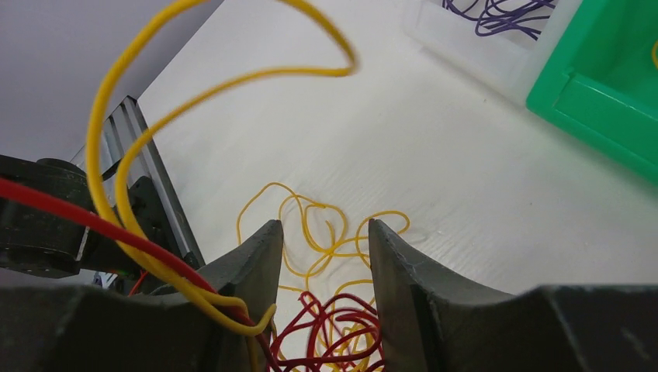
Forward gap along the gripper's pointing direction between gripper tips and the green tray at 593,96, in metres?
Approximately 0.062 m.
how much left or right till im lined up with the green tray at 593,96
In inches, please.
About 5.4 in to the right.
